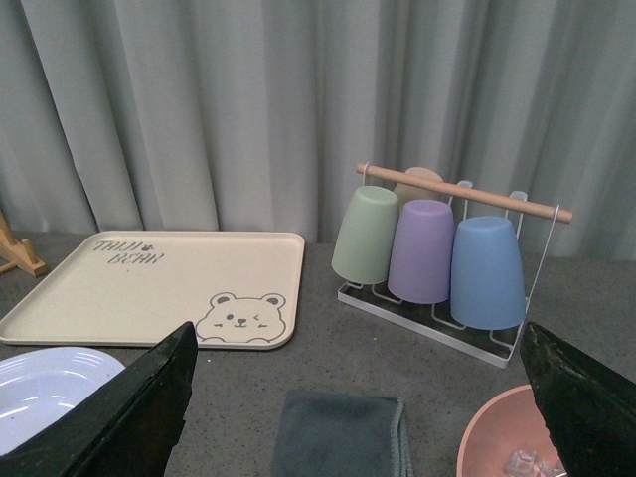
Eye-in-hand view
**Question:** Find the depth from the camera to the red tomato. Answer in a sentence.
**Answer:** I don't see any red tomato in this image.

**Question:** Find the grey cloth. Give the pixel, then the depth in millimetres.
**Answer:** (343, 435), 364 mm

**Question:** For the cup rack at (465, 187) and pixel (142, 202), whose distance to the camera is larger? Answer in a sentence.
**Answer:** Checking the cup rack at (465, 187) against pixel (142, 202), the farther from the camera turns out to be pixel (142, 202).

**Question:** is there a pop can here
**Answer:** no

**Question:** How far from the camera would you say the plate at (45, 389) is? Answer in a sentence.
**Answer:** Measured from the camera, the plate at (45, 389) is 418 mm away.

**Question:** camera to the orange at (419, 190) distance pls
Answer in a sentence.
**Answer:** This image doesn't seem to have an orange in it.

